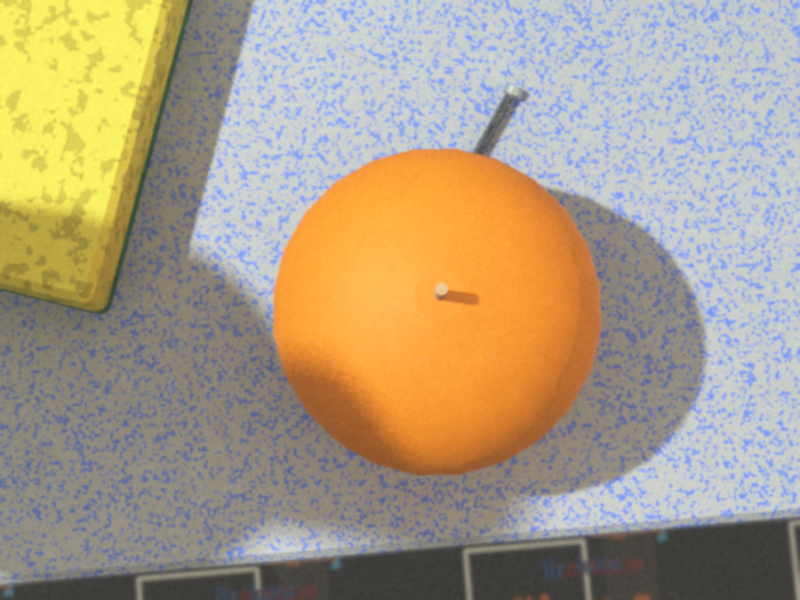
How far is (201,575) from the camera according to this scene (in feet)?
4.124

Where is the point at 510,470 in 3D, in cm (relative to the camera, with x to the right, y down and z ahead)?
(2.7, 4.2, 43.9)

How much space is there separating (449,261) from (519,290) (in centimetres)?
1.6

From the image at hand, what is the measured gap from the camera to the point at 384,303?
376mm

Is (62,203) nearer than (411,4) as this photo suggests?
Yes

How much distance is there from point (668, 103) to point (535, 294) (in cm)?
9.3

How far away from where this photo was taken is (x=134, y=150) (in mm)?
423

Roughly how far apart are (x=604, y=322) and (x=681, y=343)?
0.020 metres

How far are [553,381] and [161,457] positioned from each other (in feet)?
0.355

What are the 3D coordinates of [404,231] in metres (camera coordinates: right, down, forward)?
(0.001, -0.014, 0.378)

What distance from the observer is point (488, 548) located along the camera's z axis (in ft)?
4.133

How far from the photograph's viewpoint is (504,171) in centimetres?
39.5

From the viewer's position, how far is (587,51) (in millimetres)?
451

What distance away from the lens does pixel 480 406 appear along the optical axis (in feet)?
1.244

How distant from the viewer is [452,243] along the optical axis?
0.377 m

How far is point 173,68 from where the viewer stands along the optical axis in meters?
0.447

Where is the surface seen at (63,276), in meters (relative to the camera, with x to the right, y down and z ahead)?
(-0.078, -0.005, 0.415)

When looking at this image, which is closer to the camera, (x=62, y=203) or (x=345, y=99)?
(x=62, y=203)

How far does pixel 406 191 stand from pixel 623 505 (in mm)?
106

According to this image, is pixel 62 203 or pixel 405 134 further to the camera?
pixel 405 134

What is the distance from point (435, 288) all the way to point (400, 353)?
0.018 m
